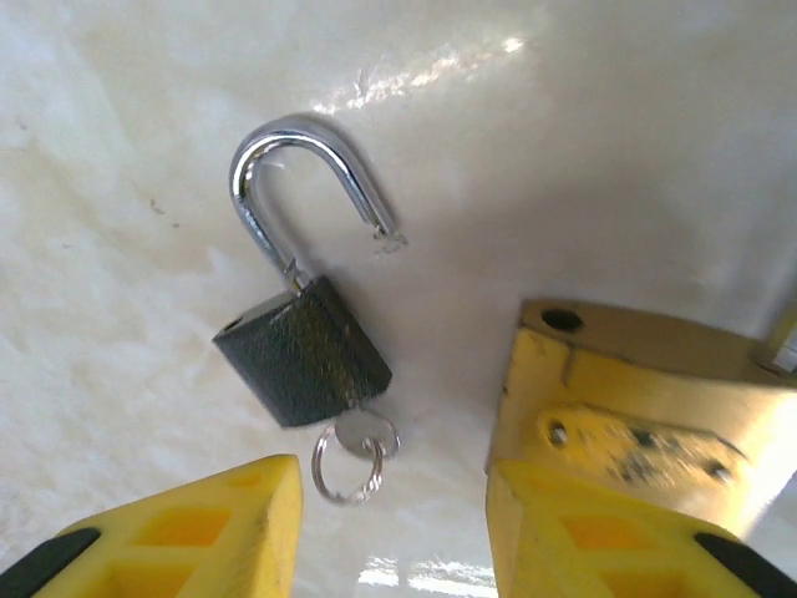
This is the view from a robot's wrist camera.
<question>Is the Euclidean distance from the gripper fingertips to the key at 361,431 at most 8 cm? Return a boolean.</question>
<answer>True</answer>
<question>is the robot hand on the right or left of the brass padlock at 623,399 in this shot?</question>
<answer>Left</answer>
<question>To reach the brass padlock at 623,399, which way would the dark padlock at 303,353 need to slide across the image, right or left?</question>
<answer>Right</answer>
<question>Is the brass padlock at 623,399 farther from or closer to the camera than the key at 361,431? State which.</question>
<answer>Closer</answer>
